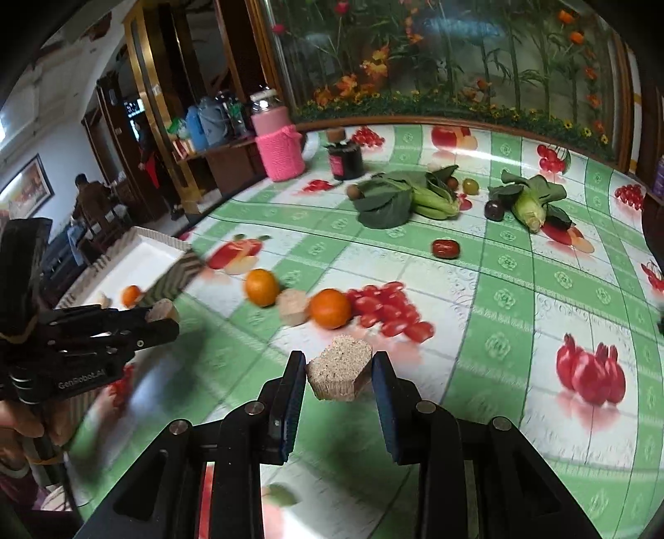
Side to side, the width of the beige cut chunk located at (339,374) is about 2.5 cm.
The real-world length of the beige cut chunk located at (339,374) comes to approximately 3.5 cm.
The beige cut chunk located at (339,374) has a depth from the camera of 10.7 cm.
